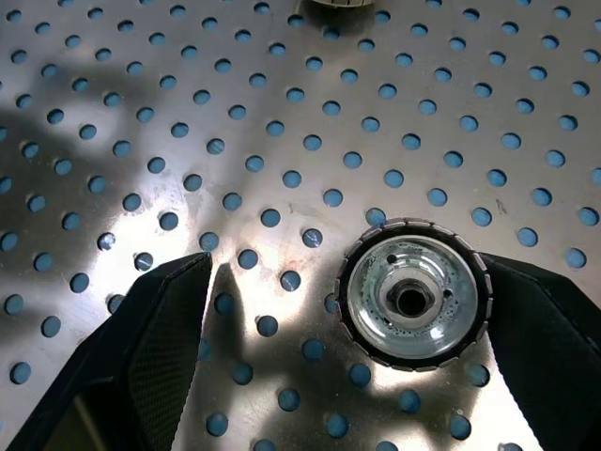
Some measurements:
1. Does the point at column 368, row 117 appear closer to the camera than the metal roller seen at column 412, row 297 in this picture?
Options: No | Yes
No
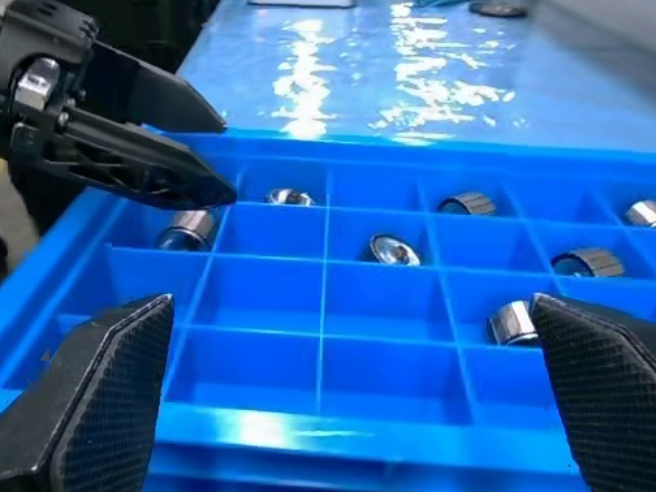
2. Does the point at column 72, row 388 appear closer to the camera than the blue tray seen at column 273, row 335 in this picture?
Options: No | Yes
Yes
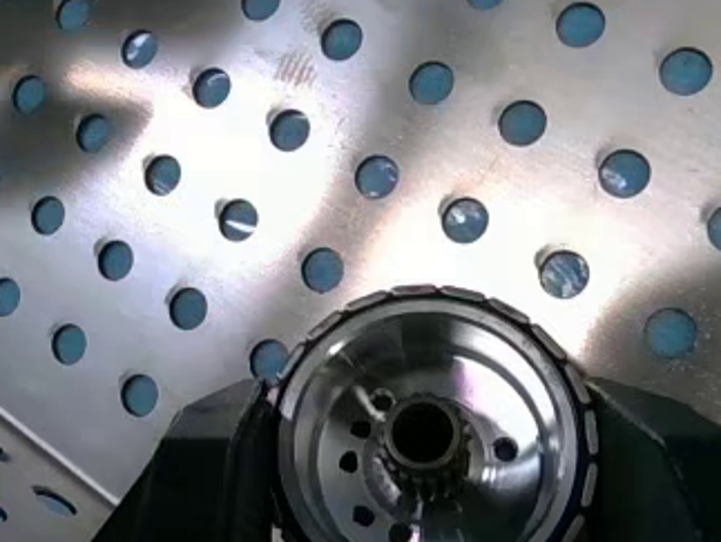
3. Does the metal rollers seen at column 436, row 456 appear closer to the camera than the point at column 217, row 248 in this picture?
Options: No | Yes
Yes
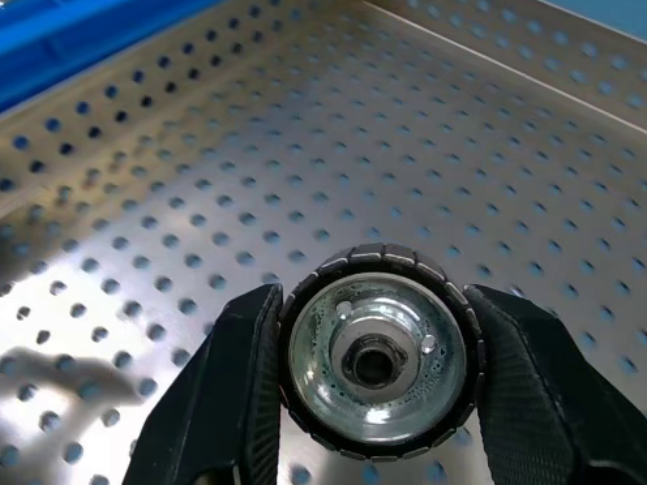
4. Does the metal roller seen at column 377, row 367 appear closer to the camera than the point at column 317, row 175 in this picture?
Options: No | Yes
Yes
